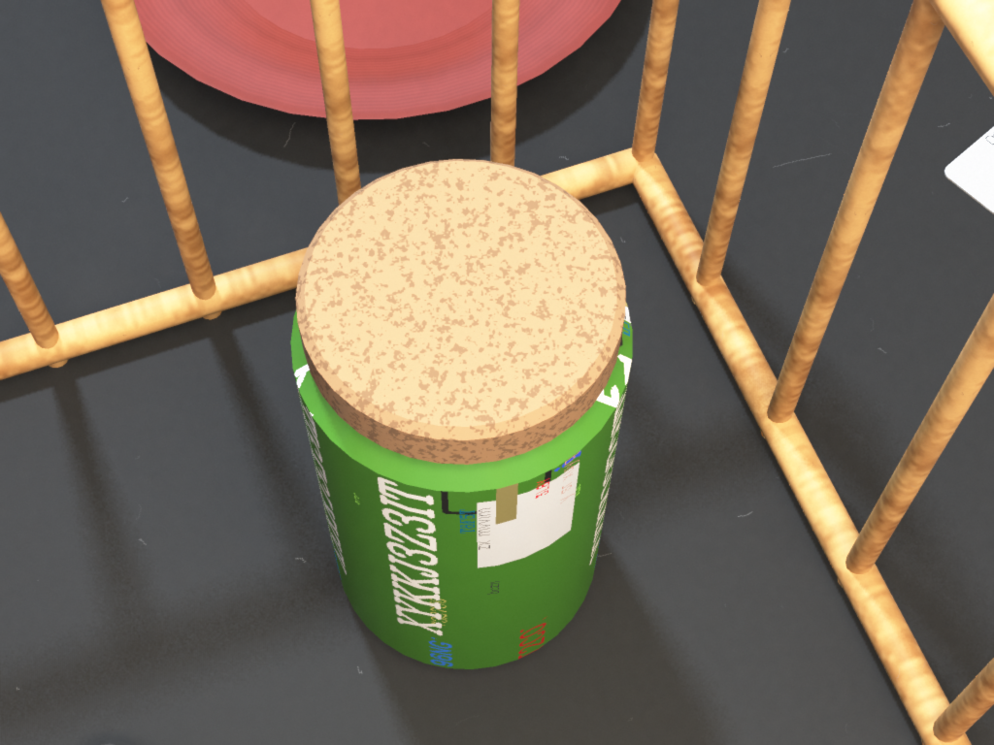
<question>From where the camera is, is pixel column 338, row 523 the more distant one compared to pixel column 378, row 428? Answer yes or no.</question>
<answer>yes</answer>
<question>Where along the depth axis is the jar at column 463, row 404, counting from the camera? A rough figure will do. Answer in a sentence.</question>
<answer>I'd estimate 0.30m.</answer>
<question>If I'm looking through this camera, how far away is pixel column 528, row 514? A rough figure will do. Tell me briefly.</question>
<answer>Approximately 0.33m.</answer>
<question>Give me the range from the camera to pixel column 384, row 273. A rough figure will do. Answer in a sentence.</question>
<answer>I'd say 0.32m.</answer>
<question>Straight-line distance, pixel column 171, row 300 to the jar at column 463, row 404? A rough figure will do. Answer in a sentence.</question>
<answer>It's about 0.19m.</answer>
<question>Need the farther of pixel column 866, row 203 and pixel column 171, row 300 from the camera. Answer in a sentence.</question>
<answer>That's pixel column 171, row 300.</answer>
